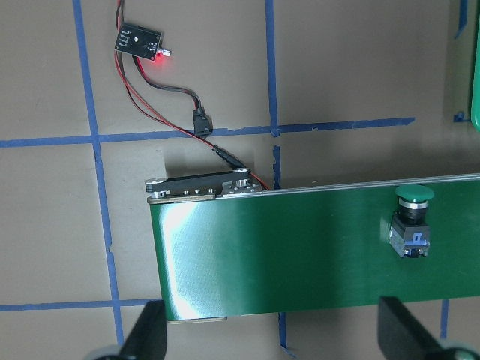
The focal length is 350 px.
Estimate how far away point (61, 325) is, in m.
0.52
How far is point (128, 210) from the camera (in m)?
0.48
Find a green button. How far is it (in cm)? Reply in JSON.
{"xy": [412, 193], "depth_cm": 39.4}
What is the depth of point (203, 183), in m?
0.42
